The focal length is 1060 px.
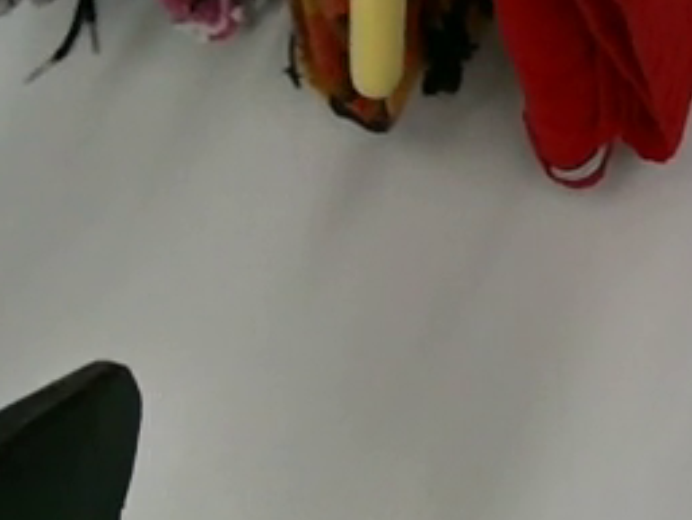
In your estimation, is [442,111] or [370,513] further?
[442,111]

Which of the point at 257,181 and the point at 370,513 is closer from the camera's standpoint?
the point at 370,513

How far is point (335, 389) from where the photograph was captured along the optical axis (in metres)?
0.53

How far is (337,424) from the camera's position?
0.52 metres

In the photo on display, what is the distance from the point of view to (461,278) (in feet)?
1.75

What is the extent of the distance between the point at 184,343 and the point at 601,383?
212 millimetres

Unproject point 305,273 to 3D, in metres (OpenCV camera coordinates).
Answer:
(-0.019, 0.007, 0.552)

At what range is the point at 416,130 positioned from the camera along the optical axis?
1.856 feet

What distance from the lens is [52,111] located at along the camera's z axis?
0.61 meters

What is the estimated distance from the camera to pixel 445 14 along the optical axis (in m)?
0.51

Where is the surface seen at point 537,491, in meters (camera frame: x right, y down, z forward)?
(0.091, 0.110, 0.495)

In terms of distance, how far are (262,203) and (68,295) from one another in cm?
11.2

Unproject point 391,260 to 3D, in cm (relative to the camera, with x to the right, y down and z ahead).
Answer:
(2.5, 0.0, 54.6)

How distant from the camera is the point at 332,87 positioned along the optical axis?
1.669 feet

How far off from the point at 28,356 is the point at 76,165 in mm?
107

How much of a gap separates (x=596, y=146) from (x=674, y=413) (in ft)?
0.44

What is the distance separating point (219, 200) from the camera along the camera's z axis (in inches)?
22.63

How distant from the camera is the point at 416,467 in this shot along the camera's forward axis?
0.51 m

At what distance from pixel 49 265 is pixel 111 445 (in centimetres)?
45.5

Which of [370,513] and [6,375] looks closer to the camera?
[370,513]

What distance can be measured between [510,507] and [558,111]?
0.622 ft
